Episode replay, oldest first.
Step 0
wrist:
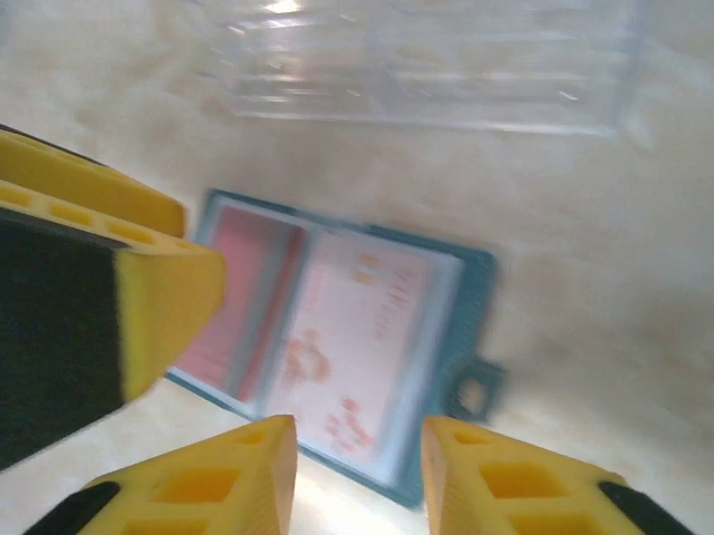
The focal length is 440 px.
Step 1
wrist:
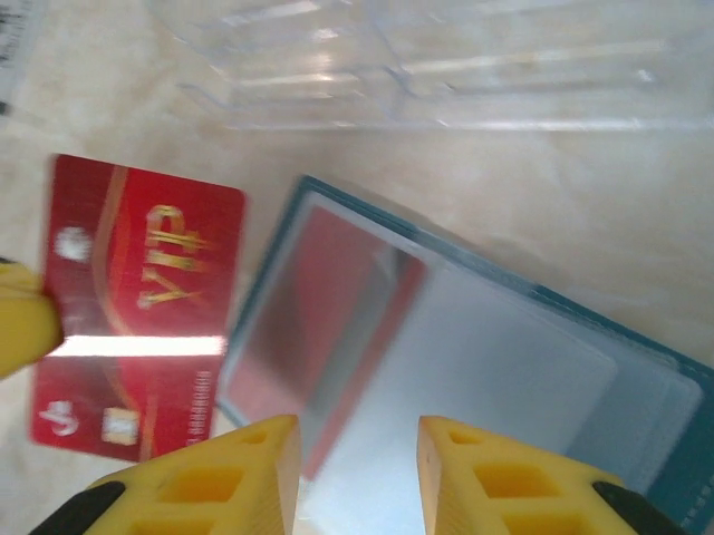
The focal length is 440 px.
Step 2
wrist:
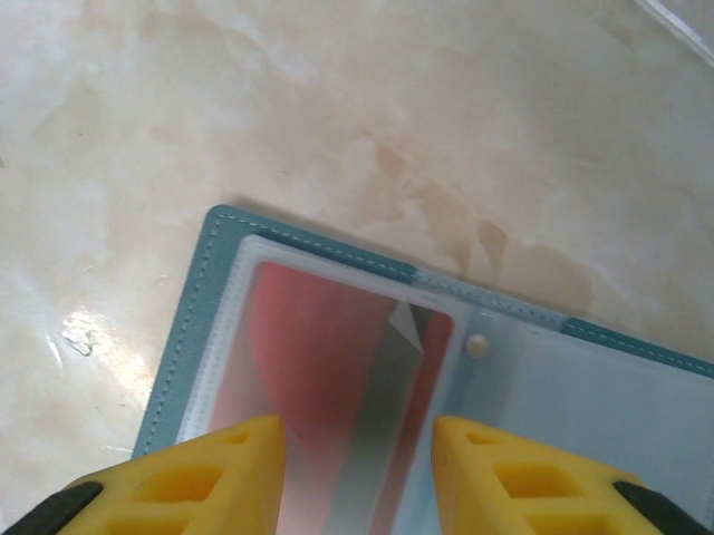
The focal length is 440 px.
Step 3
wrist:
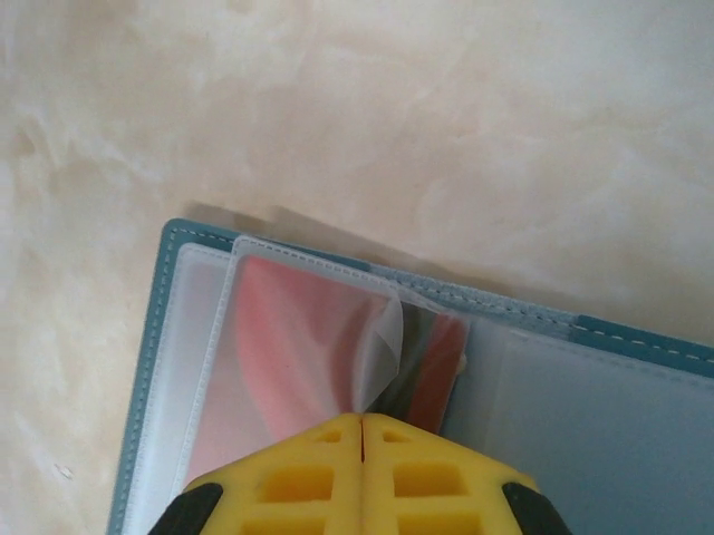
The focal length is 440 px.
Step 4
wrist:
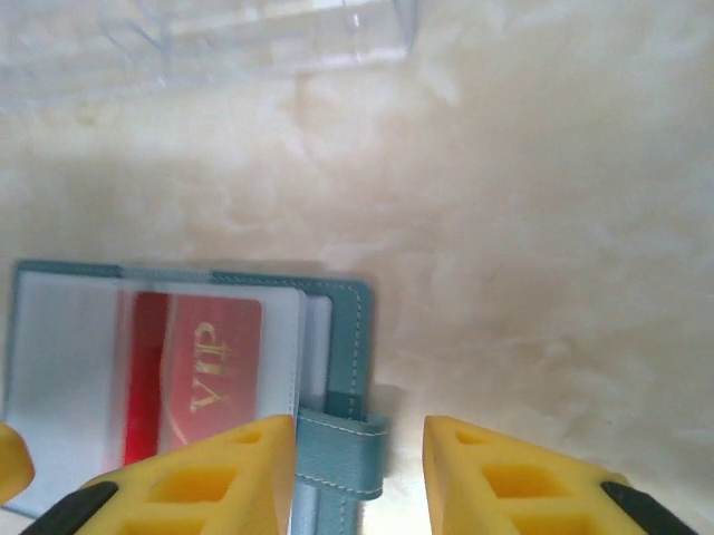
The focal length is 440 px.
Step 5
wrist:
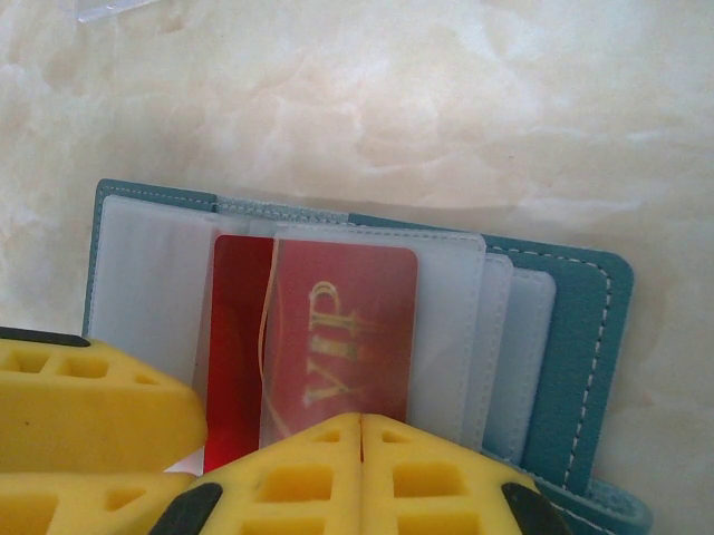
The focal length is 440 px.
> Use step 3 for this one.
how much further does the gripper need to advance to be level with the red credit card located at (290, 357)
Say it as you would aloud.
twelve millimetres
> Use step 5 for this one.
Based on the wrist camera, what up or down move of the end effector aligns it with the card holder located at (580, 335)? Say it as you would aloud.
up: twenty-eight millimetres
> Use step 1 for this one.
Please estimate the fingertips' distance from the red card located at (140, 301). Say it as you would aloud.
seventy-two millimetres
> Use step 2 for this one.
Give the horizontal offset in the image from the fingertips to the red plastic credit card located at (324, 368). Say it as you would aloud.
left: nine millimetres
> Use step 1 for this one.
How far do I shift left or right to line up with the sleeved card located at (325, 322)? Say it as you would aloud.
left: twelve millimetres
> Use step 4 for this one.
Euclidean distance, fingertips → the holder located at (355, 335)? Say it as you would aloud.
forty-five millimetres
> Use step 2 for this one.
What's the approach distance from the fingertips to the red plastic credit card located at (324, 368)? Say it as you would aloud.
twenty-three millimetres
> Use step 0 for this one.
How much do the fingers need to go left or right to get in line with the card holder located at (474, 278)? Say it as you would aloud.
right: forty-five millimetres
